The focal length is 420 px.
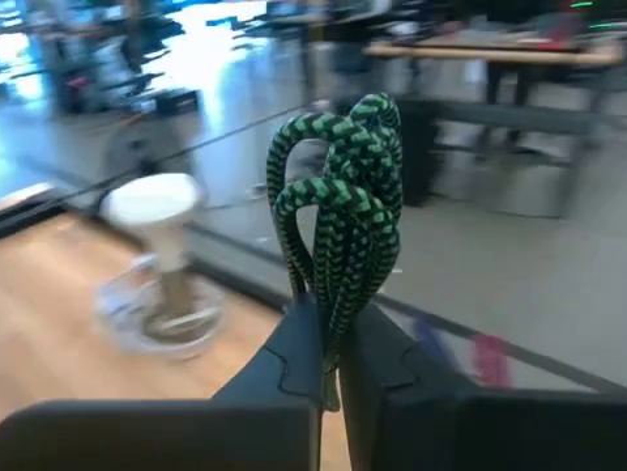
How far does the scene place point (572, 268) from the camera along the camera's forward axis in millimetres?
2029

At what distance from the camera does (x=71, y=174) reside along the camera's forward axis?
3240 mm

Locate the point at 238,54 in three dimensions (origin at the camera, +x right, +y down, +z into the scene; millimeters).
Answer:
(-974, -2328, 5395)

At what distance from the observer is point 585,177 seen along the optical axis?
9.397ft

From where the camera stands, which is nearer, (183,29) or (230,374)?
(230,374)

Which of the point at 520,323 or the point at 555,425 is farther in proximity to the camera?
the point at 520,323

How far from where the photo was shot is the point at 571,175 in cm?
254.6

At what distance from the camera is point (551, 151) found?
2873 mm

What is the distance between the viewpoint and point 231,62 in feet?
17.878

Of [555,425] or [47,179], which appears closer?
[555,425]

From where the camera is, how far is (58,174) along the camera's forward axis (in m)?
3.245

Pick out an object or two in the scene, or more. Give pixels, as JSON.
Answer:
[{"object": "coiled green-and-black braided cable", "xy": [338, 185]}]

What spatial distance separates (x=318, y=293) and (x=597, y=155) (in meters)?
3.730

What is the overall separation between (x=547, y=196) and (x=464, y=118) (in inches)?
27.55

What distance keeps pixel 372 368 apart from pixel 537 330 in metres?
1.871

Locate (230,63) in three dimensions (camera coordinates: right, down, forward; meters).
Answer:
(-1.091, -2.243, 5.469)

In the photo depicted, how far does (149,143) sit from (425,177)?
161.2 cm

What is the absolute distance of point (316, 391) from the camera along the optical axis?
6.0 centimetres
